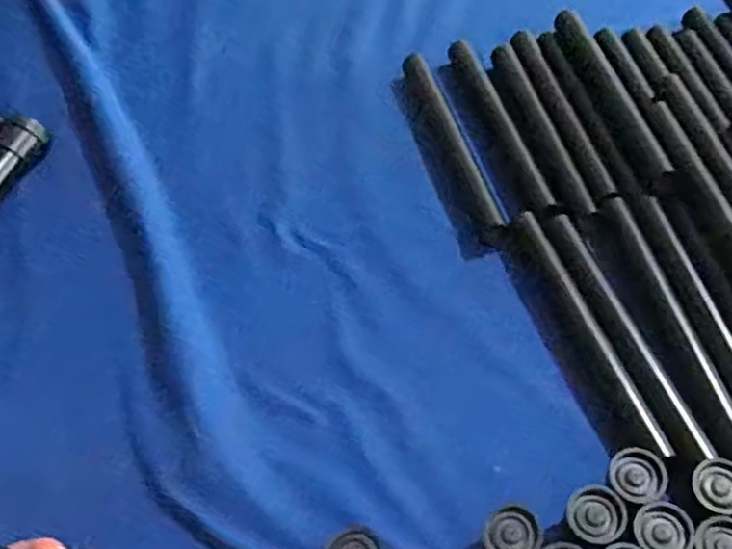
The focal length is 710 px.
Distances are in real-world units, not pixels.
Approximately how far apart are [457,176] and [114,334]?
0.945ft

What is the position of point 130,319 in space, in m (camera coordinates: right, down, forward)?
(-0.166, 0.034, 0.535)

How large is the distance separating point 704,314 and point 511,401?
15.8cm

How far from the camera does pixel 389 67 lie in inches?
27.78

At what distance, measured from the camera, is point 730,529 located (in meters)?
0.381

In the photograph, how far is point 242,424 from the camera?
48.6 cm

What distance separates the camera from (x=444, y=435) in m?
0.468

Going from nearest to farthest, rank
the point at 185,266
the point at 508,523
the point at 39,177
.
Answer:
the point at 508,523, the point at 185,266, the point at 39,177

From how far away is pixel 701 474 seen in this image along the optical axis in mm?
406

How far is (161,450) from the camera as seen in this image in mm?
478

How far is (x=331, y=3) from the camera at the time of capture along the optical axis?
30.14 inches

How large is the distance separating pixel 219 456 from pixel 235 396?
1.65 inches

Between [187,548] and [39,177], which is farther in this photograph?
[39,177]

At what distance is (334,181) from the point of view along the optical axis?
0.622 m

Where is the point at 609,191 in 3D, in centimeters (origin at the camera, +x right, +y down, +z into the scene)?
(19.5, -6.7, 56.0)

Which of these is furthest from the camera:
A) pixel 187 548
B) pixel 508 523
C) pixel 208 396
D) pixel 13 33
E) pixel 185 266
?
pixel 13 33

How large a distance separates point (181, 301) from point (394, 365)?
161 millimetres

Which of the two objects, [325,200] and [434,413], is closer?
[434,413]

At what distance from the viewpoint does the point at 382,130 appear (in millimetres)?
655

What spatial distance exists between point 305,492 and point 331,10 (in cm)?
50.6

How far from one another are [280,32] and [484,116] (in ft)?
0.776

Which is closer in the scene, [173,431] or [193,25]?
[173,431]

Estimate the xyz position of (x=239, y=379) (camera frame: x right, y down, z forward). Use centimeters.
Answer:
(-8.6, 7.4, 50.1)
